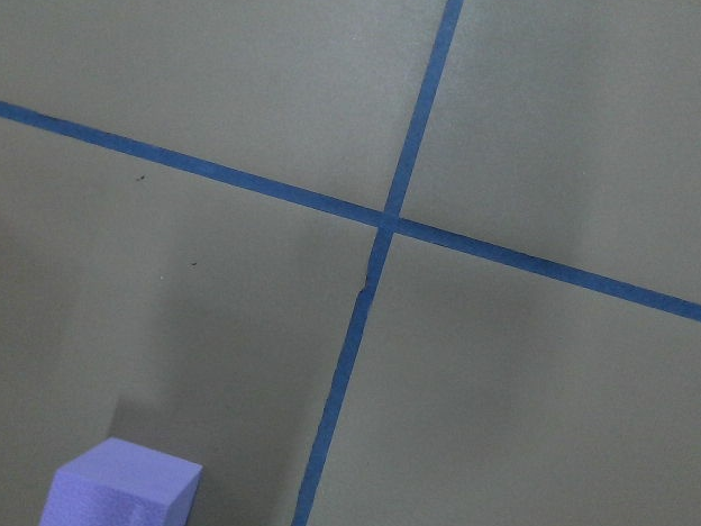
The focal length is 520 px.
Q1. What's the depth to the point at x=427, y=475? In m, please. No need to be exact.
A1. 0.32

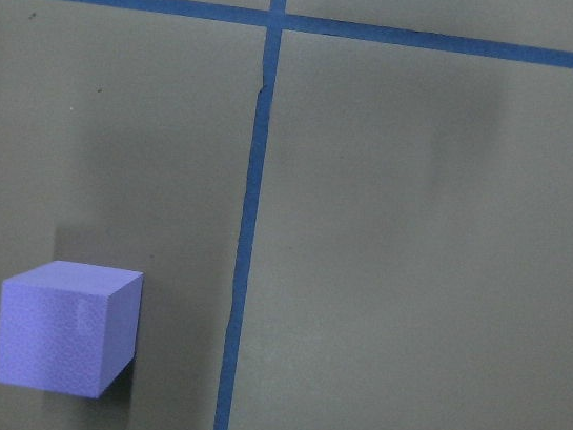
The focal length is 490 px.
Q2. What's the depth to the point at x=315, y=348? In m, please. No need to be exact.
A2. 0.33

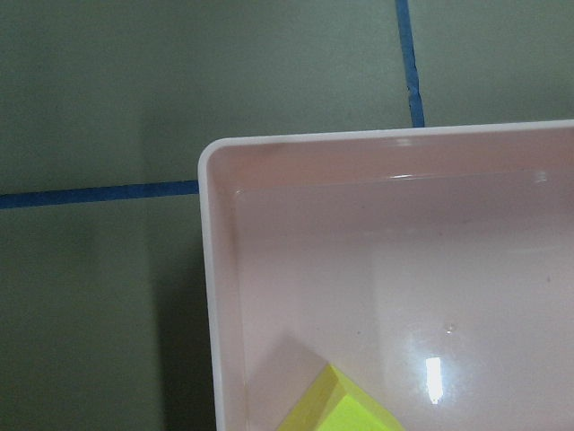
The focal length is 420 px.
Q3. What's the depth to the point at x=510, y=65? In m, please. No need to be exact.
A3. 0.33

